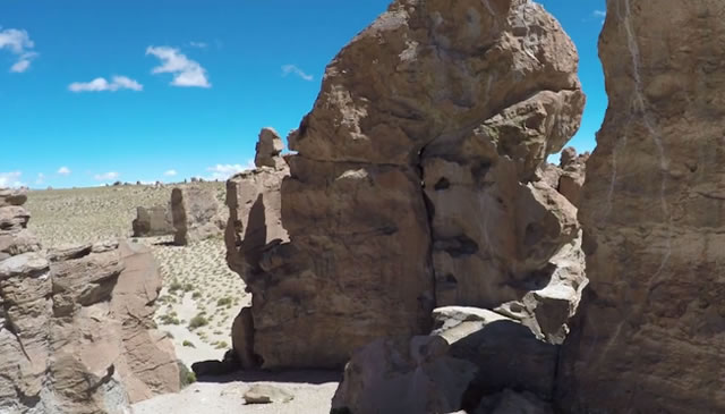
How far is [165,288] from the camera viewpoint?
24.2 meters

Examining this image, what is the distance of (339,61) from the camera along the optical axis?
1183 centimetres

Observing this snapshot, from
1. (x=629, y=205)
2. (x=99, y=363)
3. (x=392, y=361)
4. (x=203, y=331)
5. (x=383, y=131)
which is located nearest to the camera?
(x=629, y=205)

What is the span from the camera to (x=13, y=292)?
28.4ft

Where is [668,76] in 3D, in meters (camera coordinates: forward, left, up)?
(5.88, -3.10, 1.32)

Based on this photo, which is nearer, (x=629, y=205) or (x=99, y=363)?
(x=629, y=205)

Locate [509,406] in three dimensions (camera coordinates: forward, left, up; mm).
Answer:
(6324, -1596, -2169)

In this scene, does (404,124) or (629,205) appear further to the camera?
(404,124)

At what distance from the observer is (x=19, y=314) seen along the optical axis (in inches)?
344

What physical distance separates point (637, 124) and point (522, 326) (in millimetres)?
3592

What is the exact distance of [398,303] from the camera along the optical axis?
11.8 m

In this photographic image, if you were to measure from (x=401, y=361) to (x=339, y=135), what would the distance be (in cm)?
550

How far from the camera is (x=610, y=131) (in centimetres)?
648

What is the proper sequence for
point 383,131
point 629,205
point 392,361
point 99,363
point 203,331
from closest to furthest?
point 629,205 < point 392,361 < point 99,363 < point 383,131 < point 203,331

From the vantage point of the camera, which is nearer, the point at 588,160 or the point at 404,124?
the point at 588,160

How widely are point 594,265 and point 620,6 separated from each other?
2885 millimetres

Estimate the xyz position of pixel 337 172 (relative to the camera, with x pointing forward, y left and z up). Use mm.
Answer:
(11953, 524, 699)

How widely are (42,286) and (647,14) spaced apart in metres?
9.10

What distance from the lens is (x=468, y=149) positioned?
440 inches

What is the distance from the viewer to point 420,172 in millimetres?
11875

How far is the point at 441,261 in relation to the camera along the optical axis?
1142cm

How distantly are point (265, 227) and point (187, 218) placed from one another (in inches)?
754

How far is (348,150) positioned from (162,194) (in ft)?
206
